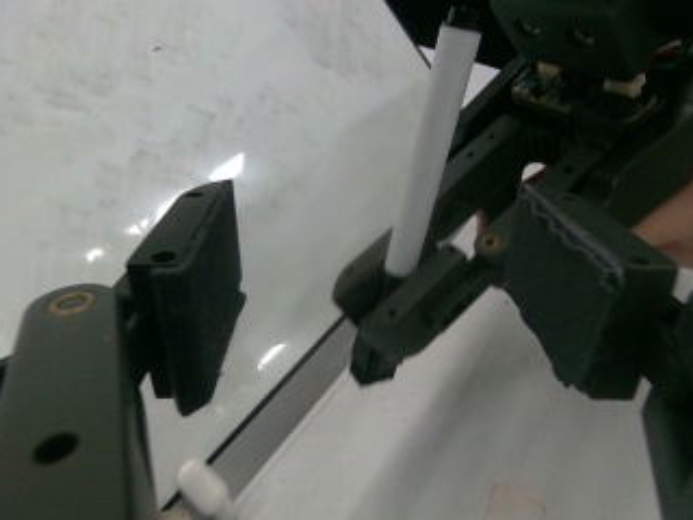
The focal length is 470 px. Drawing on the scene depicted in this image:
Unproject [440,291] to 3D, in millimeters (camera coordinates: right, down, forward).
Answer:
(29, 10, 144)

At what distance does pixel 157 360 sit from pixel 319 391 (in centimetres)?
17.2

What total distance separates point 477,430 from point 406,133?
0.589ft

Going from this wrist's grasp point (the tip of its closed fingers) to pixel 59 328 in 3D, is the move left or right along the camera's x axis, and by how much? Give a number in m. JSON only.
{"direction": "left", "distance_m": 0.047}

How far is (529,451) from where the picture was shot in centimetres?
22.5

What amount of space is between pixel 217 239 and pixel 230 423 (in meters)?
0.128

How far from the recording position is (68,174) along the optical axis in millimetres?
188

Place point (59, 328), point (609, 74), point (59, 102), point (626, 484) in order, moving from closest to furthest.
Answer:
point (59, 328) → point (609, 74) → point (59, 102) → point (626, 484)

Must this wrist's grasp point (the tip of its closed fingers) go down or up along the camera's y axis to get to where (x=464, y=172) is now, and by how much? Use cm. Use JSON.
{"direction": "up", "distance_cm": 2.6}

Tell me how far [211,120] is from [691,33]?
189 mm

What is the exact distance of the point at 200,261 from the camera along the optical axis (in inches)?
3.35

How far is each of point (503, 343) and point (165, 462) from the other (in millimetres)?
184

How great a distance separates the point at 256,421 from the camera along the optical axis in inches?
9.21

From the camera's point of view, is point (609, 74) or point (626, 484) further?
point (626, 484)

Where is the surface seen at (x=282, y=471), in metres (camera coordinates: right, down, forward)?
(-0.030, 0.098, 0.217)

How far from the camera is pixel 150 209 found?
7.97 inches

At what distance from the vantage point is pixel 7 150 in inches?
7.05

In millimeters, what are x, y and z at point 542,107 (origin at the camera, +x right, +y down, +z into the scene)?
(66, -51, 157)

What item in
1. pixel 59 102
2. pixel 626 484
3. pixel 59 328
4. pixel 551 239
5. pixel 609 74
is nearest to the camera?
pixel 59 328

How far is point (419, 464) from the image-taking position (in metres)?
0.220

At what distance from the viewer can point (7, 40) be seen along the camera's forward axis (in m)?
0.188

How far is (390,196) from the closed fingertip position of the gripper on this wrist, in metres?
0.175

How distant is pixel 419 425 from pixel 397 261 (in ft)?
0.379

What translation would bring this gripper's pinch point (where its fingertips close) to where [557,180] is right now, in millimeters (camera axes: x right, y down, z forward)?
(59, -19, 34)

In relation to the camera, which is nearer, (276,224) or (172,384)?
(172,384)

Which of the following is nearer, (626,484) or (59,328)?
(59,328)

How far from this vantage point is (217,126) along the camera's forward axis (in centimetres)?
22.9
